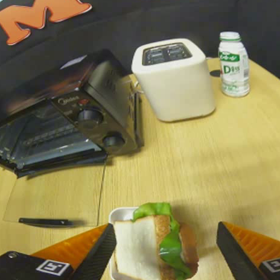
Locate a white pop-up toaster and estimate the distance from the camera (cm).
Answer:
(174, 80), 30.0 cm

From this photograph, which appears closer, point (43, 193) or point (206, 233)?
point (206, 233)

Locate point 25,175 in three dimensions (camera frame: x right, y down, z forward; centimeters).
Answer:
(-28.5, 8.9, 42.2)

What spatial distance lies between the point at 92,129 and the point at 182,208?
18.9cm

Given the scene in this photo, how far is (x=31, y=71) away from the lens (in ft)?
2.198

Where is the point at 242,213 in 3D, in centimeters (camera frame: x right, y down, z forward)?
(14.4, 11.8, 23.3)

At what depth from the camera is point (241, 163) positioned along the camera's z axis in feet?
0.940

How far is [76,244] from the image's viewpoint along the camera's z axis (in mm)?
108

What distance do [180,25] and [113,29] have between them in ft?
0.709

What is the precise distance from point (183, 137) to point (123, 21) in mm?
493

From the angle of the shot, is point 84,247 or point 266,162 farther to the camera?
point 266,162

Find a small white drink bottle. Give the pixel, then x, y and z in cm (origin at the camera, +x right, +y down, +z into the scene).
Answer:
(234, 65), at (17.3, -17.0, 32.4)

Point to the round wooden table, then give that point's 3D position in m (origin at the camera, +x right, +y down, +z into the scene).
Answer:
[257, 164], at (0.189, 0.043, 0.275)

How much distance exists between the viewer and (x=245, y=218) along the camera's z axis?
0.228 m

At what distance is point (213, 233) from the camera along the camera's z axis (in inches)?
9.04

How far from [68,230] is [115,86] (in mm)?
301

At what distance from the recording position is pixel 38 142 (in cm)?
46.4

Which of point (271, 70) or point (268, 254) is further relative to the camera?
point (271, 70)

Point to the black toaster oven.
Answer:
[58,116]

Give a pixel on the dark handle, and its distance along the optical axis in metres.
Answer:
(46,222), 0.307 metres

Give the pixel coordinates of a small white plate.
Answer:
(119, 216)

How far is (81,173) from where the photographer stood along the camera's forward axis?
0.375 metres

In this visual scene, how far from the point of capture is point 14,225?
34.9 cm
